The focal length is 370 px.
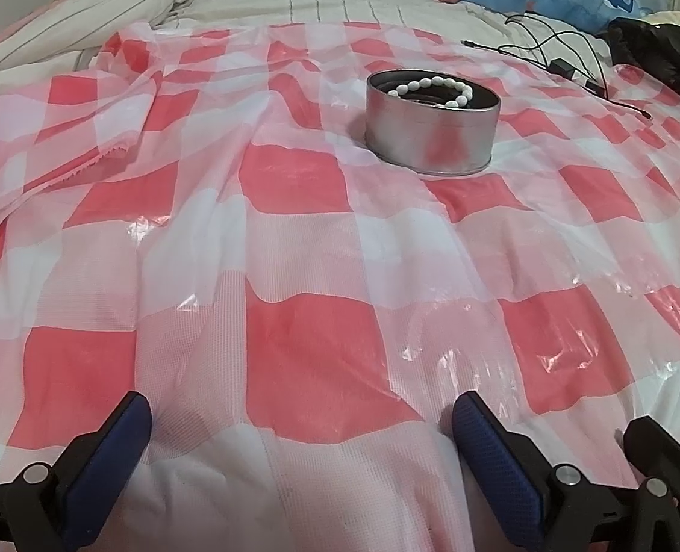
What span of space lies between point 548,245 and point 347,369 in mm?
135

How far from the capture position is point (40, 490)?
0.048m

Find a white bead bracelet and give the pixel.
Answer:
(433,91)

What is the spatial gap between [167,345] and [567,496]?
12.3 cm

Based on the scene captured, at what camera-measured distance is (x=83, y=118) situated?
0.216 meters

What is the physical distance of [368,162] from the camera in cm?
22.2

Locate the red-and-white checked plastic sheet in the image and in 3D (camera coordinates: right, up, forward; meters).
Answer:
[303,334], at (-0.012, -0.019, 0.122)

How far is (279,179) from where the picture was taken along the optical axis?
0.605 feet

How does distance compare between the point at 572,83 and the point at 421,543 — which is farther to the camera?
the point at 572,83

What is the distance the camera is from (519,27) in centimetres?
65.3

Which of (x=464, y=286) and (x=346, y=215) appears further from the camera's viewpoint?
(x=346, y=215)

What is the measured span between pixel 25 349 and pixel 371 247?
15.6 centimetres

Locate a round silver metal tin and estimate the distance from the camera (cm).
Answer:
(430, 132), 22.5 cm

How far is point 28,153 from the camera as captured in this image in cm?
18.4

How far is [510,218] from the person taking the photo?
0.190m

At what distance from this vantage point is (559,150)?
250 millimetres

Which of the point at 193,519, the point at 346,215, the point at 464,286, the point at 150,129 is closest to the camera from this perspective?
the point at 193,519

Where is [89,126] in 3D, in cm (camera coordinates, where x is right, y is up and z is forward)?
(-16.9, 10.7, 19.8)

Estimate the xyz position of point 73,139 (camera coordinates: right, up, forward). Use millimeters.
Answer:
(-176, 96, 190)

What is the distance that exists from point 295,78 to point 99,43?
473mm
